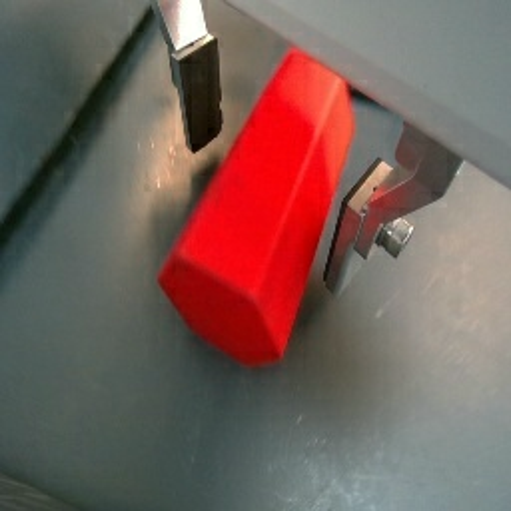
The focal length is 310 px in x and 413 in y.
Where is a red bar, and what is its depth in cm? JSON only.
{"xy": [238, 270], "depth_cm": 9.4}
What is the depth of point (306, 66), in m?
0.14
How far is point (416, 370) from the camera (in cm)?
13.1
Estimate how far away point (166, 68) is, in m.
0.21
